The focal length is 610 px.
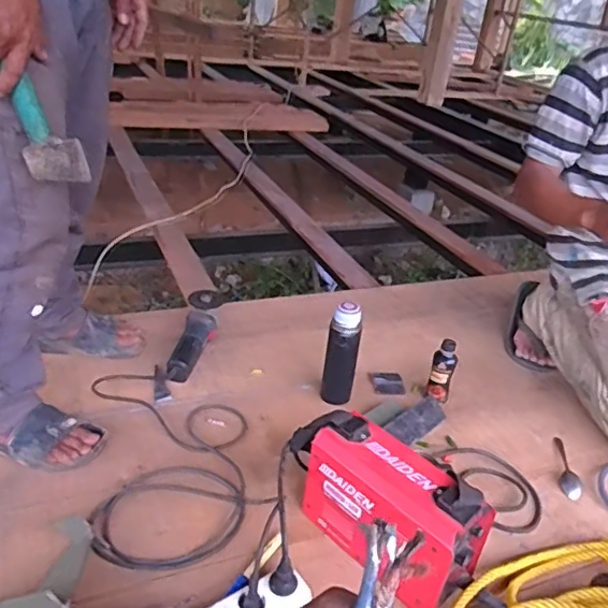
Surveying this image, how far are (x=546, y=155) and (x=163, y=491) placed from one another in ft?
3.290

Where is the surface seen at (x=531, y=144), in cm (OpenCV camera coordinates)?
(48.2, -33.9, 129.2)

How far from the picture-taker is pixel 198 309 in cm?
144.5

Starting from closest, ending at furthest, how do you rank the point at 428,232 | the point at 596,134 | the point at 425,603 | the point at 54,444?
the point at 425,603, the point at 54,444, the point at 596,134, the point at 428,232

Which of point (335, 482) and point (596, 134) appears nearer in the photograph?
point (335, 482)

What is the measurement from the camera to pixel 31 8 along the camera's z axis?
2.377 ft

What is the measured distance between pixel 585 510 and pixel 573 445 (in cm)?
17.3

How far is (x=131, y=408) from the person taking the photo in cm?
120.7

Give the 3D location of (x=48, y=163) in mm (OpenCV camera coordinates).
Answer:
(-341, -188, 814)

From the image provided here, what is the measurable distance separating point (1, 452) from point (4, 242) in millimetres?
387

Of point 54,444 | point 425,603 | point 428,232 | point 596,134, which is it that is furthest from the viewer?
point 428,232

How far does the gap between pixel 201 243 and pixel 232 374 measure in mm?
984

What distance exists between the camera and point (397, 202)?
7.772ft

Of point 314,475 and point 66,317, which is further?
point 66,317

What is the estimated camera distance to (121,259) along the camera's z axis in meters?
2.197

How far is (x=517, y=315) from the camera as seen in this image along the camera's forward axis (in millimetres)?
1521

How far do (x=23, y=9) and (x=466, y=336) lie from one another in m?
1.234

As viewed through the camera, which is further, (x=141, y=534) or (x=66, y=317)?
(x=66, y=317)

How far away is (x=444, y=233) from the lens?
2.299 m

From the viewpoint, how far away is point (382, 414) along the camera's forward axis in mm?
1226

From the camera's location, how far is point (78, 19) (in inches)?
35.35

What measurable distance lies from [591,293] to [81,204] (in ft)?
3.346

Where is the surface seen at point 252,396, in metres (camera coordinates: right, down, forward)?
(-0.106, 0.193, 1.264)
